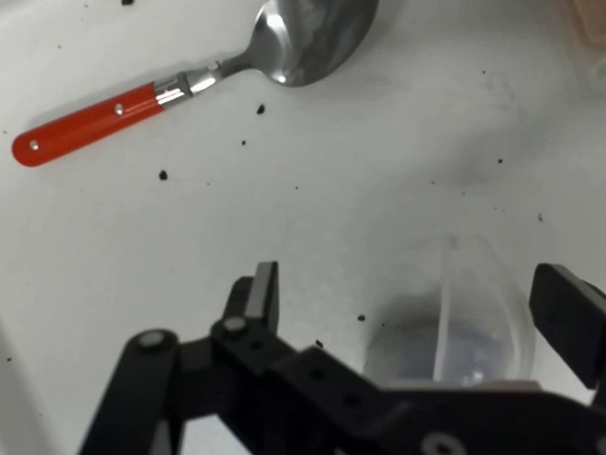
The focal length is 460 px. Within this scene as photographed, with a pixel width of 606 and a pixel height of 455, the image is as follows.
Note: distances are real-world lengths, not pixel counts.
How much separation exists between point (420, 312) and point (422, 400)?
0.454 feet

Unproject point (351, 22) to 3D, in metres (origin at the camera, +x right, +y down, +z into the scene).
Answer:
(0.019, -0.082, 0.185)

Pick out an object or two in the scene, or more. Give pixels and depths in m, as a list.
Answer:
- red-handled spoon [94, 126]: 0.223 m

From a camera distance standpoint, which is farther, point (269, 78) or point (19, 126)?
point (19, 126)

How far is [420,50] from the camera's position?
0.199 m

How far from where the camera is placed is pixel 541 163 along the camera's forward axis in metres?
0.201

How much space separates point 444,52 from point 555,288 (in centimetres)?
11.0

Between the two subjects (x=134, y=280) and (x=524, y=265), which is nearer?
(x=524, y=265)

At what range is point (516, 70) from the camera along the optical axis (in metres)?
0.194

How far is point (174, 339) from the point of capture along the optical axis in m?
0.110

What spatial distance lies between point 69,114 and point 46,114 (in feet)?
0.060

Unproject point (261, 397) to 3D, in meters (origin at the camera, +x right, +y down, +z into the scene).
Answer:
(-0.009, 0.036, 0.099)

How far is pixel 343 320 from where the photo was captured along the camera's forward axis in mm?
235

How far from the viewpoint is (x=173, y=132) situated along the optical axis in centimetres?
22.7

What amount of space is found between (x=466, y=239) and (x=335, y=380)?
0.477 feet

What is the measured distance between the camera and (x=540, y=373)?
224mm

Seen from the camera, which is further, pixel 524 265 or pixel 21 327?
pixel 21 327

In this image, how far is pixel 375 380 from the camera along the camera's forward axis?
0.745 feet
